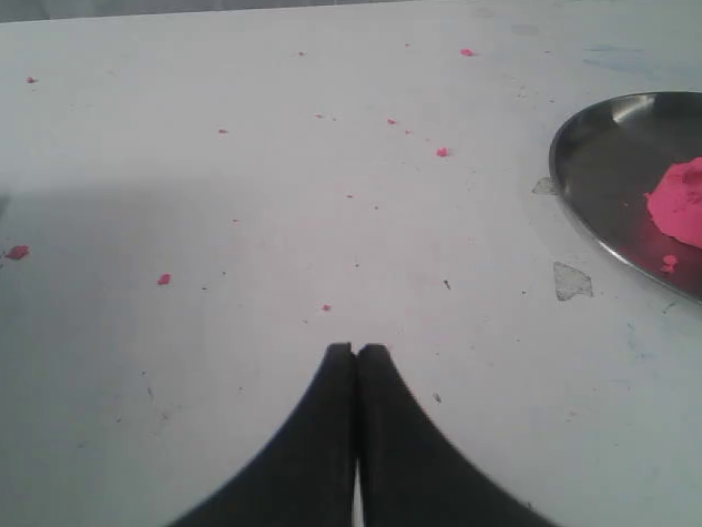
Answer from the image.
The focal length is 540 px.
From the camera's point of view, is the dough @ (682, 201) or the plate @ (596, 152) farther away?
the plate
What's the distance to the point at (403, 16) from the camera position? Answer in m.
about 0.644 m
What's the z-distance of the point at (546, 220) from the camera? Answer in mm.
about 364 mm
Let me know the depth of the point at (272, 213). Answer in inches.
about 14.4 in
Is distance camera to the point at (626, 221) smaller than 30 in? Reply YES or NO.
YES
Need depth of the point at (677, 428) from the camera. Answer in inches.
about 10.0 in
